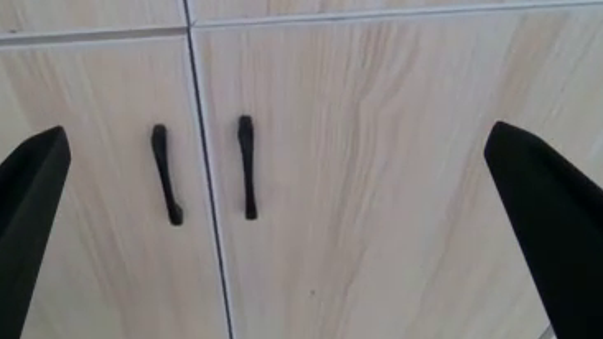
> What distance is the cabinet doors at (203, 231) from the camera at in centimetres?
Depth: 54.5 centimetres.
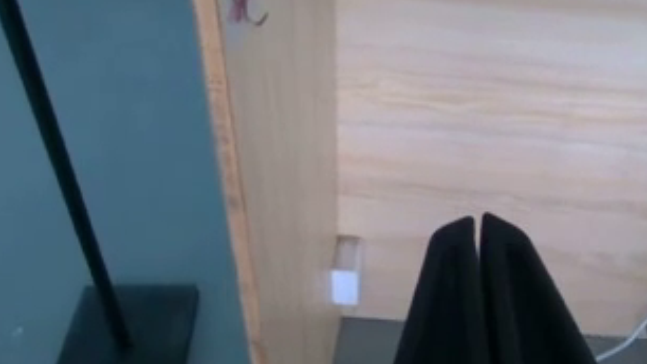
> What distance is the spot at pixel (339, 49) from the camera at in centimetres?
Depth: 96.3 centimetres.
